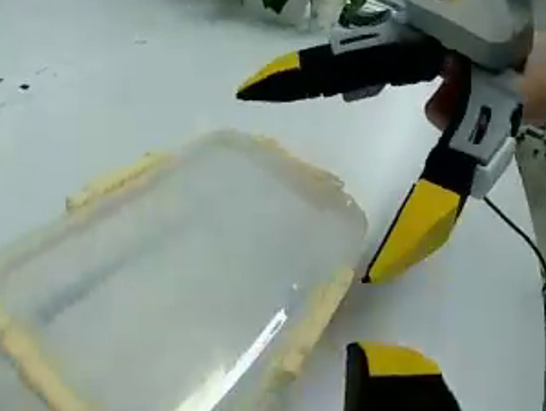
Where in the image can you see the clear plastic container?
(168, 298)

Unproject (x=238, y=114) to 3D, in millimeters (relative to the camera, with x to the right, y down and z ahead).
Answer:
(-35, -95, 398)

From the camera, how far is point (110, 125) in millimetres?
317

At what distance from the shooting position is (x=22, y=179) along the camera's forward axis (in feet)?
0.78

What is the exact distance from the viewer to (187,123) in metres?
0.36

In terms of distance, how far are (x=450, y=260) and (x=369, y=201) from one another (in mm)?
95

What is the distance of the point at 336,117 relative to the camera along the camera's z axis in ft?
1.51

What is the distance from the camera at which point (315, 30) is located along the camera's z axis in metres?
0.77

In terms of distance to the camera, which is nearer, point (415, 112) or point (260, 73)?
point (260, 73)

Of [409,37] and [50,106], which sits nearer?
[409,37]

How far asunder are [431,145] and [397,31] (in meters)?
0.30

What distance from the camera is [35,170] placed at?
0.25 meters

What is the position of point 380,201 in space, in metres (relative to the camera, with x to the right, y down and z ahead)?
(0.103, -0.002, 0.357)

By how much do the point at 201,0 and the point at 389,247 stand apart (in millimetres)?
766

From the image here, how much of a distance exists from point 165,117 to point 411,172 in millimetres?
276

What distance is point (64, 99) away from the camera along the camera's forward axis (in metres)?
0.33

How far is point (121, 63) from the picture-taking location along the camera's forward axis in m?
0.42

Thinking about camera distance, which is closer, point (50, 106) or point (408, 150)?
point (50, 106)
